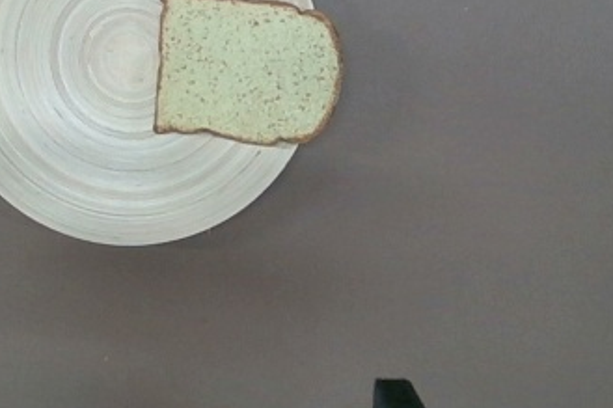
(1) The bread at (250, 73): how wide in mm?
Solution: 140mm
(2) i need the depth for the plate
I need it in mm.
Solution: 575mm
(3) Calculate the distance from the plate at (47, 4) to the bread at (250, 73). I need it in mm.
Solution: 172mm
